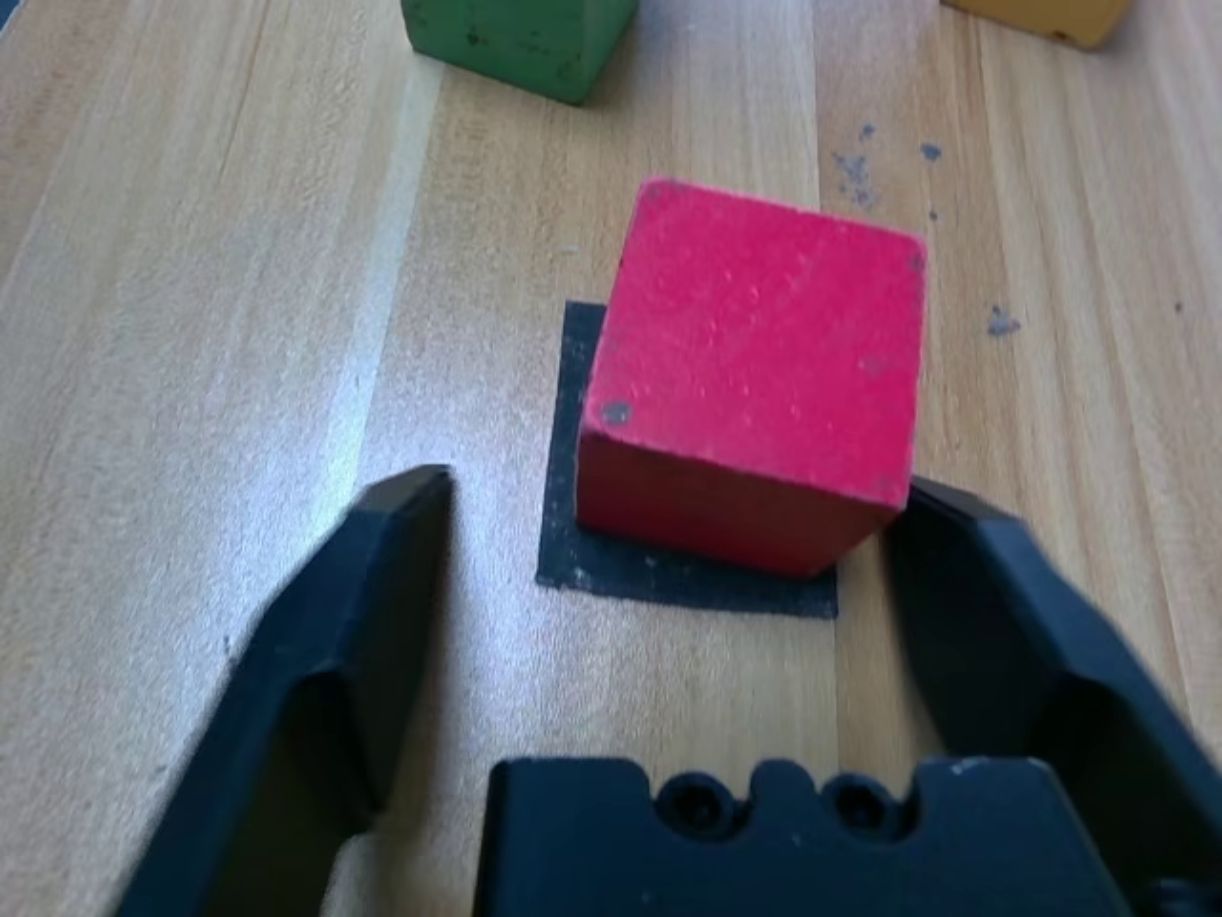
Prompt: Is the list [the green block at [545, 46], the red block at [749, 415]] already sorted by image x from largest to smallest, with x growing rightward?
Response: No

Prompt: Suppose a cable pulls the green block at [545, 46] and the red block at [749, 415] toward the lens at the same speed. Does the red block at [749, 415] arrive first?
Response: Yes

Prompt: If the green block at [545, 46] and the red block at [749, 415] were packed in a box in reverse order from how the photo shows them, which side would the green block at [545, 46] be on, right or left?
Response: Right

